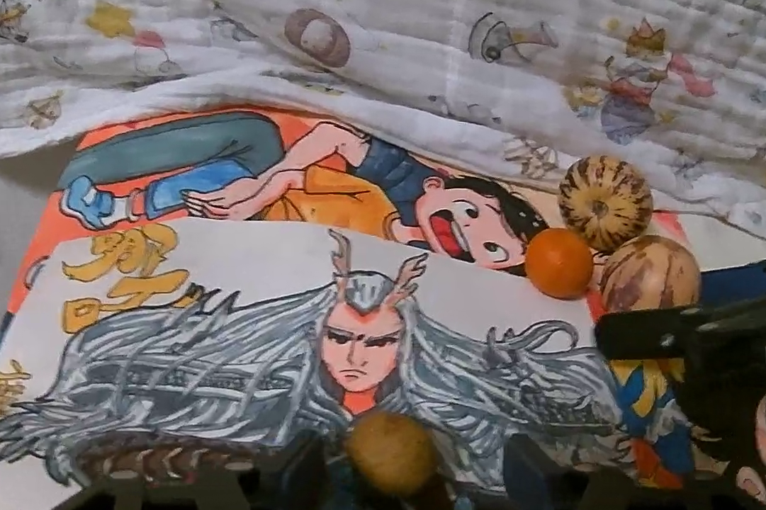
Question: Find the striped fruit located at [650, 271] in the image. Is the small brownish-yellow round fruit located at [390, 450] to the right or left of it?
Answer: left

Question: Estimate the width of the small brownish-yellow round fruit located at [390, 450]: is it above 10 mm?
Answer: yes

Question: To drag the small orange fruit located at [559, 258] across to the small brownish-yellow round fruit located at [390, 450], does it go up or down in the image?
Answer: down

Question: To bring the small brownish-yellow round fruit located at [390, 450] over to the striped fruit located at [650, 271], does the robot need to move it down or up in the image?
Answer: up

